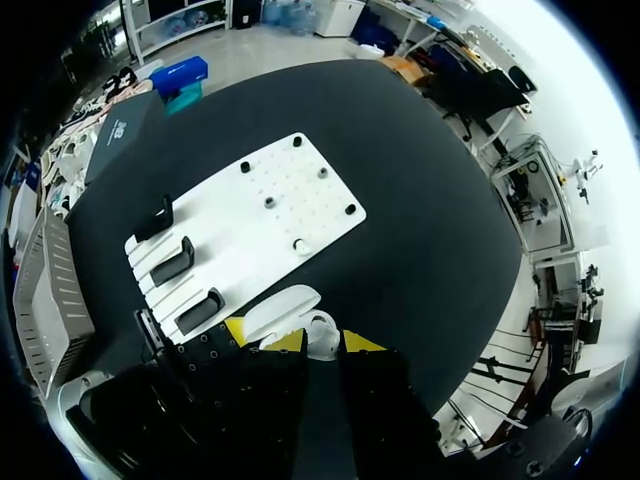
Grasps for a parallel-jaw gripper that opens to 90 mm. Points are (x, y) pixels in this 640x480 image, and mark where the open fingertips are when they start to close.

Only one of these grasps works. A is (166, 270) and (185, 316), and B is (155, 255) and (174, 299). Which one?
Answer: B

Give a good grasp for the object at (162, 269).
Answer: [[171, 250], [188, 282]]

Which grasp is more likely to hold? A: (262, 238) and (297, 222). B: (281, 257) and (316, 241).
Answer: B

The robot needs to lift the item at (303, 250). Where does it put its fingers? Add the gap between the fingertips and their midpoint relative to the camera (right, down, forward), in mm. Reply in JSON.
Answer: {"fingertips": [[286, 255], [311, 242]], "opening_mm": 32, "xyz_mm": [-29, -2, 236]}

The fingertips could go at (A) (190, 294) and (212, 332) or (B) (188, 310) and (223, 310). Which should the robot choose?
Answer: A

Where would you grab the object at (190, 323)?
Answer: [[194, 294], [216, 326]]

